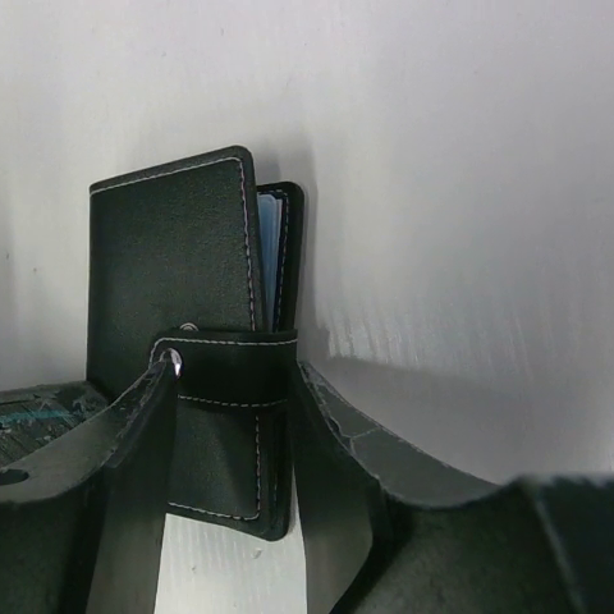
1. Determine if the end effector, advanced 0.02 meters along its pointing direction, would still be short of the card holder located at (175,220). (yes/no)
Yes.
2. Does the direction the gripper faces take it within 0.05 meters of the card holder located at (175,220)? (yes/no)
Yes.
